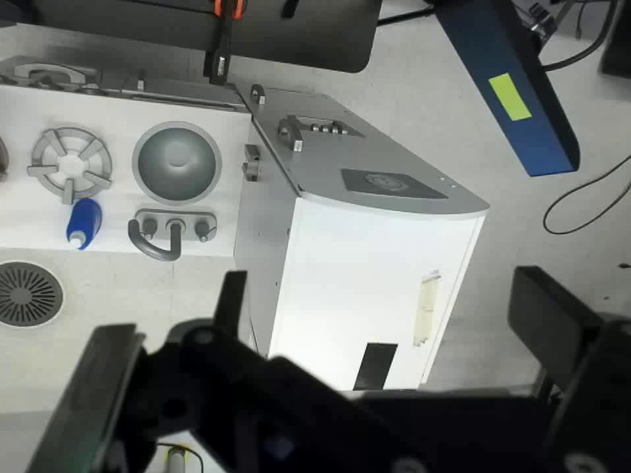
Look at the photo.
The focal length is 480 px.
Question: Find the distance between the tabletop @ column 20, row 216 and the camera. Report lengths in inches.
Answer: 34.2

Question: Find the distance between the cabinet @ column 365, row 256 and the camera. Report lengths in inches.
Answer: 23.3

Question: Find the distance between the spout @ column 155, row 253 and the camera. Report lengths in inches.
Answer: 30.5

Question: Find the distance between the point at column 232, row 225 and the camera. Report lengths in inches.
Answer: 37.5

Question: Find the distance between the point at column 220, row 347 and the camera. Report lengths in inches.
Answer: 4.3

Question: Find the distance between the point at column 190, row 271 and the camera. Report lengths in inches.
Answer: 57.2

